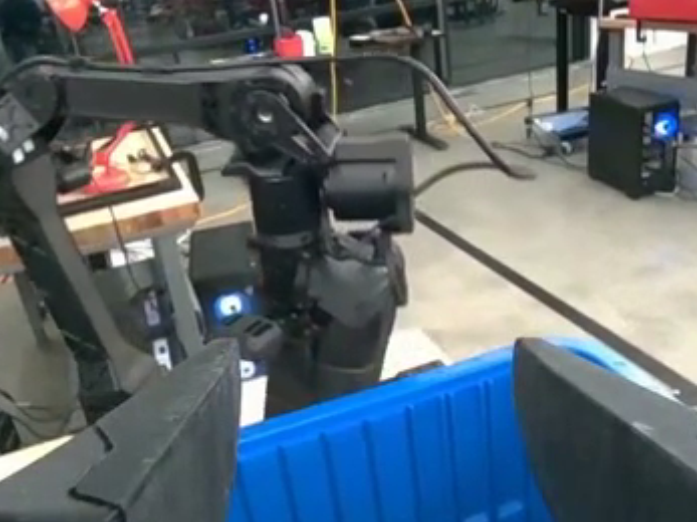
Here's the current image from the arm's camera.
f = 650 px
farther from camera: the point at column 260, row 141 or the point at column 599, row 272? Use a full sentence.
When the point at column 260, row 141 and the point at column 599, row 272 are compared by camera distance, the farther is the point at column 599, row 272.
farther from camera: the point at column 35, row 109 or the point at column 171, row 45? Use a full sentence.
When the point at column 35, row 109 and the point at column 171, row 45 are compared by camera distance, the farther is the point at column 171, row 45.
farther from camera: the point at column 25, row 344 or the point at column 330, row 201? Use a full sentence.
When the point at column 25, row 344 and the point at column 330, row 201 are compared by camera distance, the farther is the point at column 25, row 344.
